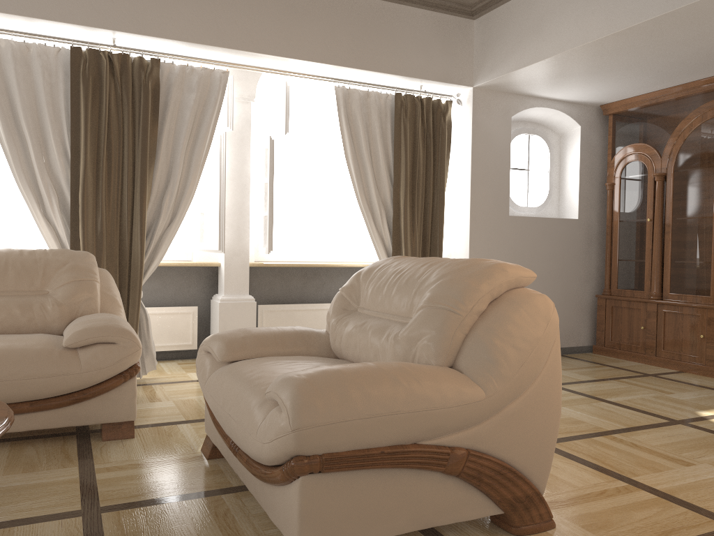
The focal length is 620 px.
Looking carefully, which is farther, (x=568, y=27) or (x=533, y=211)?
(x=533, y=211)

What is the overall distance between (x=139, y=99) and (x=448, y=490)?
3.38 m

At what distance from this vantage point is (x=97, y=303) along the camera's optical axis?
134 inches

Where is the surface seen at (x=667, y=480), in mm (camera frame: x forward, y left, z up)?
(2540, -1276, -872)

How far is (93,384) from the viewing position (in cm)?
288

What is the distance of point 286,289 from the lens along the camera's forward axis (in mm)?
5478

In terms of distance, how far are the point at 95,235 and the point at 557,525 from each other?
3.25m

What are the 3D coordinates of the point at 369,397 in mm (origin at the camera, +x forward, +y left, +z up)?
(1777, -37, -372)

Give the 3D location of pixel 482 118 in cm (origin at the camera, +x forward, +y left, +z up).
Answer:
(523, -106, 126)

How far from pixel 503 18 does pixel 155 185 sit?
293 centimetres

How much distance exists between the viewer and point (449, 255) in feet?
18.0

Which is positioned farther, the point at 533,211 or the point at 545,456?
the point at 533,211

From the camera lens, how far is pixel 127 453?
9.00ft

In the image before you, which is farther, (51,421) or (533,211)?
(533,211)

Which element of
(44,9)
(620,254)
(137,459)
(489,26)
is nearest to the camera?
(137,459)

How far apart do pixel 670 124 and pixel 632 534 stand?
407 centimetres

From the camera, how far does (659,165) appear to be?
5.20 metres

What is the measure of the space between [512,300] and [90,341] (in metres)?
1.94

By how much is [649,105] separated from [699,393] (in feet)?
8.22

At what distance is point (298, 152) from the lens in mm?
5594

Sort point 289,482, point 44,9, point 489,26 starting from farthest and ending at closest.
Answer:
1. point 489,26
2. point 44,9
3. point 289,482

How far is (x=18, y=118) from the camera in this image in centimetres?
394

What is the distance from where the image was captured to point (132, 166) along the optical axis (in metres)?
4.17
